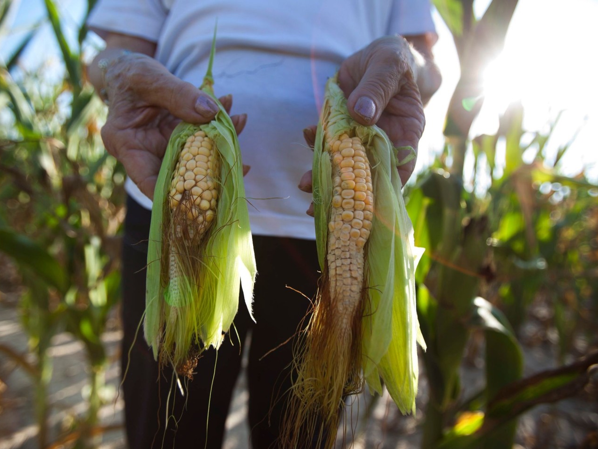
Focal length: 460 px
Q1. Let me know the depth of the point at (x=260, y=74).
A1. Looks like 47.8 cm.

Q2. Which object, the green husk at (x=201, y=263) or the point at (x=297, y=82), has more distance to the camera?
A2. the point at (x=297, y=82)

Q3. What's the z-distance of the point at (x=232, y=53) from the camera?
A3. Estimated at 49.7 cm.

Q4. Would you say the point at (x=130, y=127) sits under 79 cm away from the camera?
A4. Yep.

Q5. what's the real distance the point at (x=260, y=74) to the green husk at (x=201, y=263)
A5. About 21.0 cm apart.

